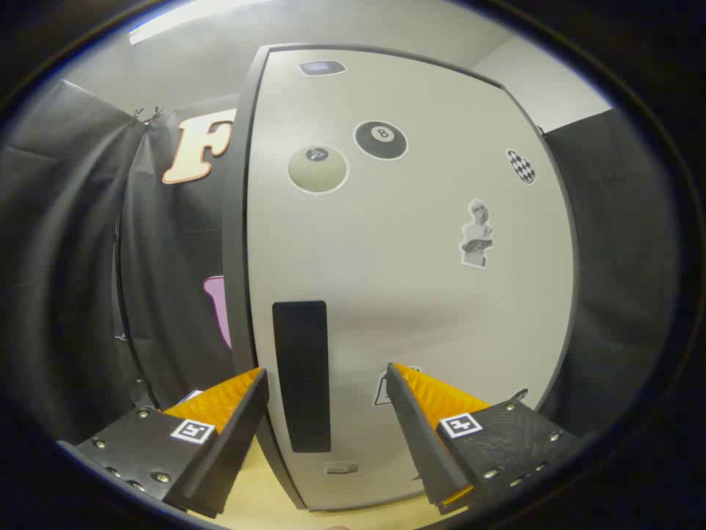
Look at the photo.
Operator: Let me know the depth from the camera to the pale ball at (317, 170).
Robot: 155 millimetres.
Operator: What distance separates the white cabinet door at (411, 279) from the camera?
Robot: 167 millimetres.
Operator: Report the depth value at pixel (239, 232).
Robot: 140 millimetres.
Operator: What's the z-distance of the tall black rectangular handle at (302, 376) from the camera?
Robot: 144 millimetres.
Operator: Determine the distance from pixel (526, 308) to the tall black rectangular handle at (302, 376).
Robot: 217 millimetres.
